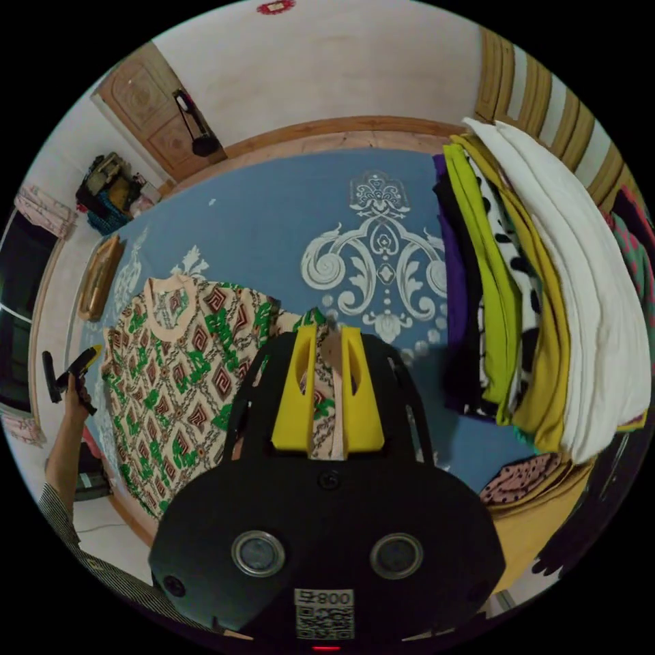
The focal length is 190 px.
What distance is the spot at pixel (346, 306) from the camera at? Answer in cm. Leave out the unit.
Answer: 28.9
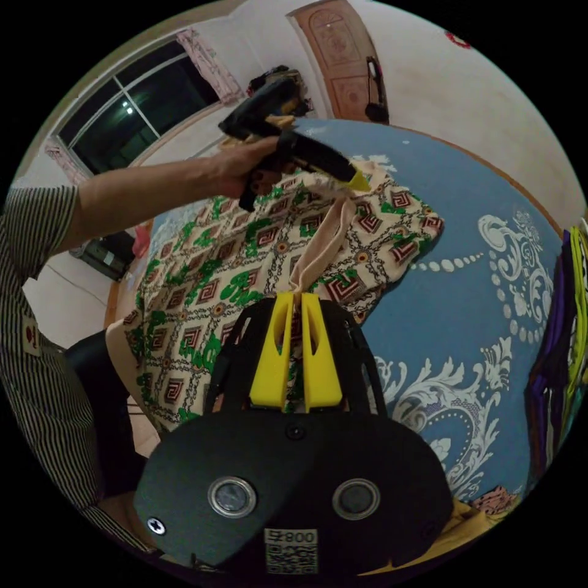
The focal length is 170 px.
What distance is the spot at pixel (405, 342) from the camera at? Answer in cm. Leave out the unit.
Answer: 18.4
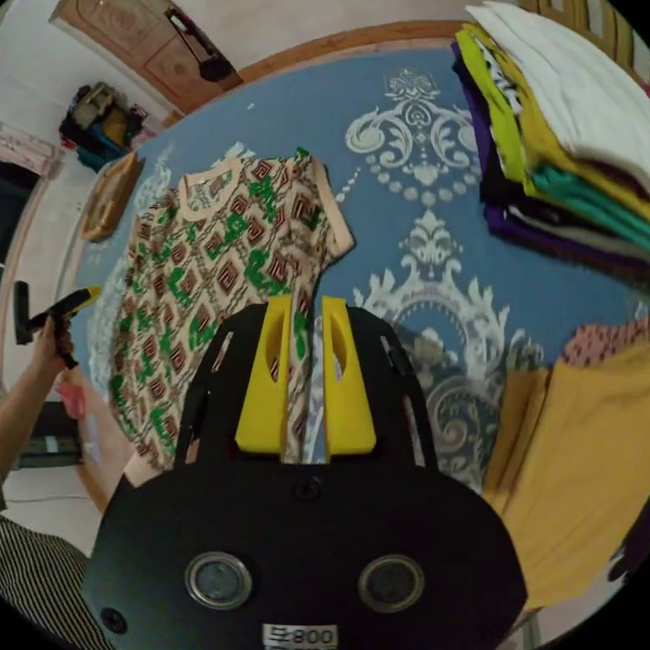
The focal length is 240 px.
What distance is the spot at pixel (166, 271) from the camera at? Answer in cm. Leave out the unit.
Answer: 50.2
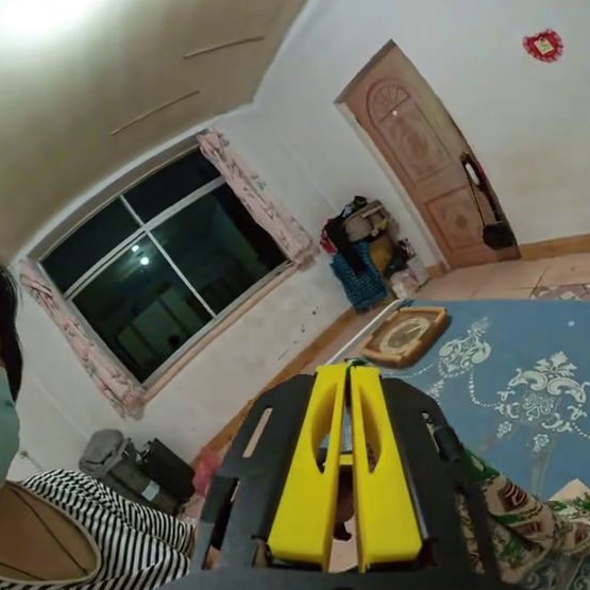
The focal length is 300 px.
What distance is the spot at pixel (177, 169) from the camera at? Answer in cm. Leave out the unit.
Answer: 434.9
